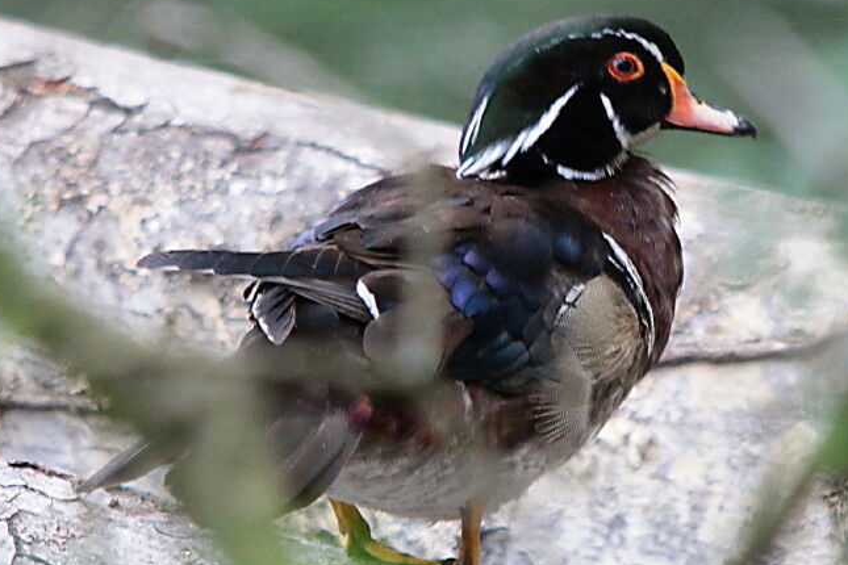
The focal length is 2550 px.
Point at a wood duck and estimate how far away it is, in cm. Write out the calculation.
Location: (481, 291)
Edge pixels: (308, 501), (676, 49)
Size in the image = sqrt((676 - 308)**2 + (501 - 49)**2) = 583 px
Actual size ~ 24.0 cm
Distance = focal length * actual size / size in the image = 2550 * 24.0 / 583 = 105.0 cm
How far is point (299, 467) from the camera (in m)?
0.95
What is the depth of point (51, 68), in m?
1.37
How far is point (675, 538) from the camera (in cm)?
118.9
